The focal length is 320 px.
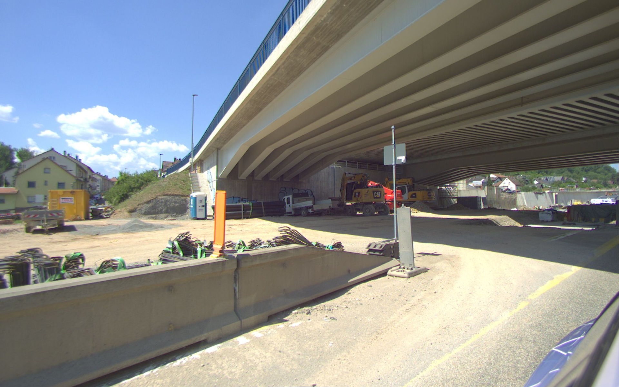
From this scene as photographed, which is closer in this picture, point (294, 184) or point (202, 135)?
point (202, 135)

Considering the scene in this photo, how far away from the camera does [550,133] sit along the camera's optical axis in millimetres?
28762

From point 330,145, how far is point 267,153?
6.96 m

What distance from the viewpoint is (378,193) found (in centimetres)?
2899

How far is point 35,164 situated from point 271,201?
5980cm

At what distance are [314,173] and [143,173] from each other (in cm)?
4990

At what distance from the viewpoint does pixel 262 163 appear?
32.5 meters

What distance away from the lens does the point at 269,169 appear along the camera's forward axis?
31.2m

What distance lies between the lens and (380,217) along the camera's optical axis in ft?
84.8

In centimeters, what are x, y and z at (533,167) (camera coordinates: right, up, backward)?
(3026, 287, -4256)

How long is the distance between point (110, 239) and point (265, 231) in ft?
24.0

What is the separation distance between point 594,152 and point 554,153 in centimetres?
306

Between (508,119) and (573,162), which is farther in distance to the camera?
(573,162)

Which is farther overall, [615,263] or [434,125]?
[434,125]

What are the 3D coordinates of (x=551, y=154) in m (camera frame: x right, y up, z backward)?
(25.10, 3.43, -32.60)

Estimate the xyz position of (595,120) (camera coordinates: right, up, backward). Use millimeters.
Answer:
(22116, 5068, -24370)

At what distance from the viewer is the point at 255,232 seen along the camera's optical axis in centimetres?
1694

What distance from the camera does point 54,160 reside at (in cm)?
7630

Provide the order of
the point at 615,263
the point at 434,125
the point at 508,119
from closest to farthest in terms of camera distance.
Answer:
1. the point at 615,263
2. the point at 434,125
3. the point at 508,119

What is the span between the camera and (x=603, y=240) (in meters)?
9.90

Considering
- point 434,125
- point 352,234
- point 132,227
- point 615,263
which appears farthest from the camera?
point 434,125

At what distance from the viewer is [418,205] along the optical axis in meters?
33.9

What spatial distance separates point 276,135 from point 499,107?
1407 centimetres
